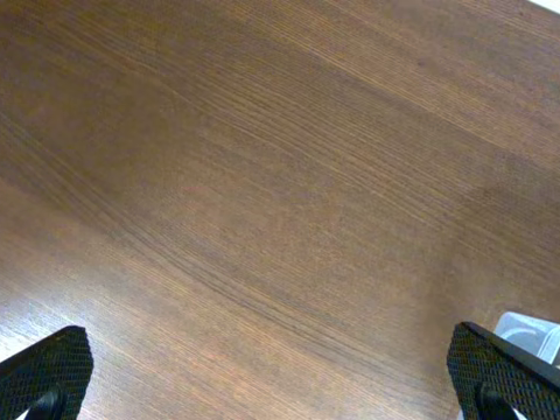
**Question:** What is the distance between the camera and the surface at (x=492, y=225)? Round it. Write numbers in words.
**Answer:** thirty-eight centimetres

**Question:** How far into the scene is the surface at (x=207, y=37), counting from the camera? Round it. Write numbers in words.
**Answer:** forty-two centimetres

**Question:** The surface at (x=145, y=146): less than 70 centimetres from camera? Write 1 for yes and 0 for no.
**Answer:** 1

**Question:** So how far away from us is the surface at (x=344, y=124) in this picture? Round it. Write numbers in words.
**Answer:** forty centimetres

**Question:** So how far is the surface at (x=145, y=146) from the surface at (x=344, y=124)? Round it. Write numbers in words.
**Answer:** twenty-two centimetres

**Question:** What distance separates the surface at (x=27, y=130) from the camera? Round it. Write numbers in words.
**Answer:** forty-two centimetres

